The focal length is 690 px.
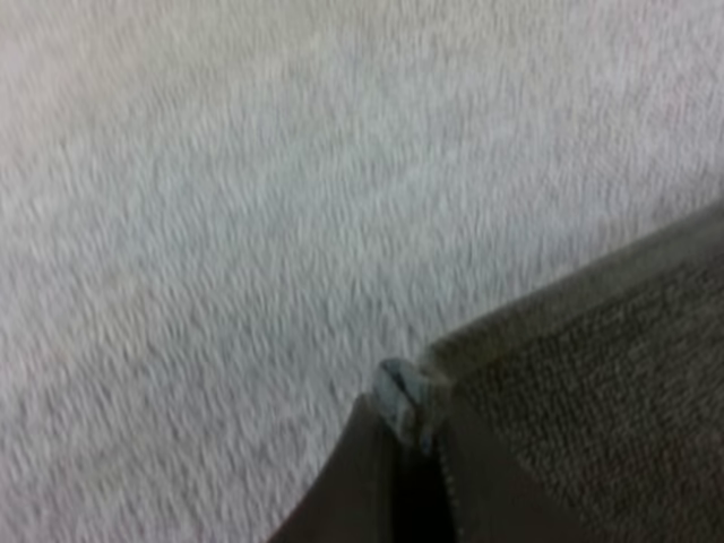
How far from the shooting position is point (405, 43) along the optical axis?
0.204m

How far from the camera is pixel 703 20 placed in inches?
7.99

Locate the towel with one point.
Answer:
(588, 420)

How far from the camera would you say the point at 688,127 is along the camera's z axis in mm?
188

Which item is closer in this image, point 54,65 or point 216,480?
point 216,480

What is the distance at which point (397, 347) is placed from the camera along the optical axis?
17.1 cm

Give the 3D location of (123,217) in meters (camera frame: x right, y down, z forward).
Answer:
(-0.068, -0.018, 0.187)

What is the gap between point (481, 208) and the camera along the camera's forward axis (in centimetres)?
18.2

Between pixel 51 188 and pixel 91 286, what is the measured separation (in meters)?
0.033

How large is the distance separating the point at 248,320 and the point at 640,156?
0.113 metres

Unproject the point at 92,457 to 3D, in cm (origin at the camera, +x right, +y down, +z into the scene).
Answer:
(-6.7, 4.1, 16.4)

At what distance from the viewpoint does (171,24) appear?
21.2cm

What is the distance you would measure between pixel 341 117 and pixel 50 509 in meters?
0.124

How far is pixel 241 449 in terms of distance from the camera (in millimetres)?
163

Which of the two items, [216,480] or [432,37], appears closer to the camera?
[216,480]

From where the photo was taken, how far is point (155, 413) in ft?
0.549

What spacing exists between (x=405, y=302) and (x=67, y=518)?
9.4 cm
